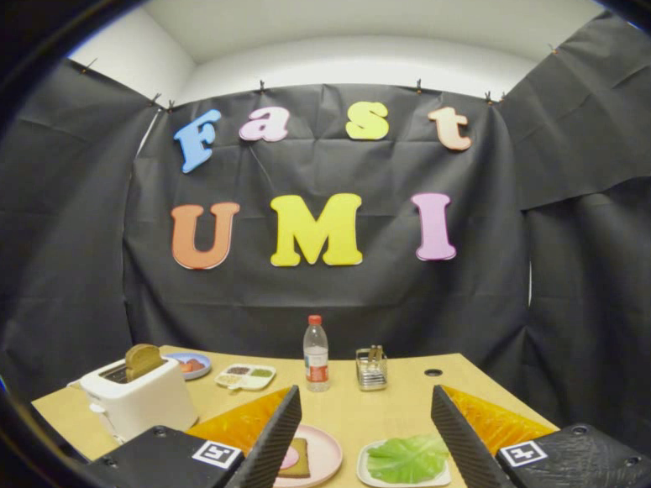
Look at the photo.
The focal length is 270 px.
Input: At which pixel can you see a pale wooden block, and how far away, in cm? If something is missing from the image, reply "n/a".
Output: n/a
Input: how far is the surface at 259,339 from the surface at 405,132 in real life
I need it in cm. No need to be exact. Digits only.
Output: 119
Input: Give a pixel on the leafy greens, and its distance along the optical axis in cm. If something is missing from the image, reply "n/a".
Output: 408,459, 27 cm
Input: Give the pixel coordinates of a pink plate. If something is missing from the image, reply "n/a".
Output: 328,465
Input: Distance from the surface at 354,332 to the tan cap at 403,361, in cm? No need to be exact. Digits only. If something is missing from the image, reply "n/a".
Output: n/a
